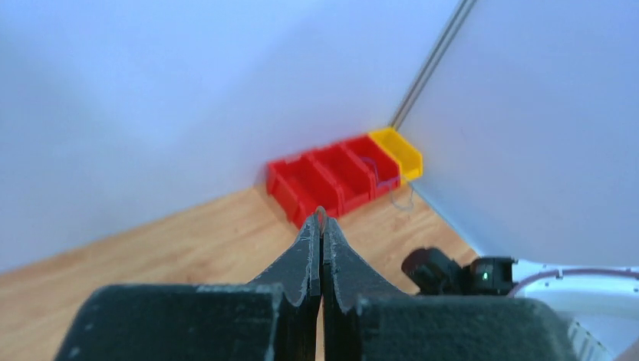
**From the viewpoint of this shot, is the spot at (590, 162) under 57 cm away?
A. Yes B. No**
B

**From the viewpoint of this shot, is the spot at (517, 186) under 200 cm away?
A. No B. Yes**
B

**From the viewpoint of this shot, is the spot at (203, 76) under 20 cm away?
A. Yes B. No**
B

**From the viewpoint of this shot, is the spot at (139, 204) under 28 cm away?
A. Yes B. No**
B

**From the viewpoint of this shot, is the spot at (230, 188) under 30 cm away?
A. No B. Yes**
A

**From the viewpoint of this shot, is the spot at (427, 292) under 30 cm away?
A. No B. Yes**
A

